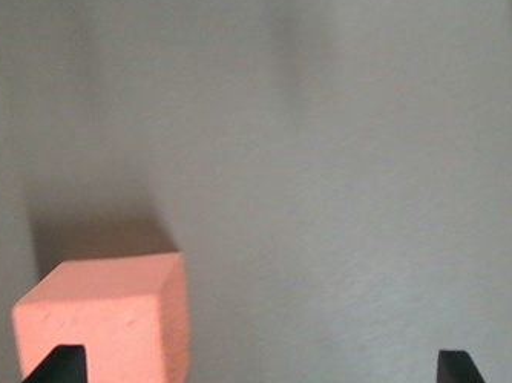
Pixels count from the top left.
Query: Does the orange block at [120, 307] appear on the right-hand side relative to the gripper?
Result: No
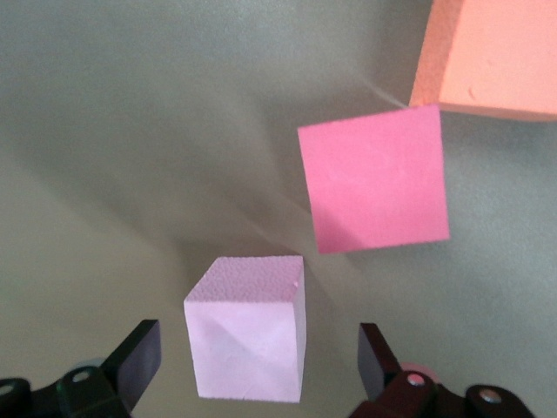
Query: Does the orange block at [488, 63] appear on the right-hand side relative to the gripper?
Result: Yes
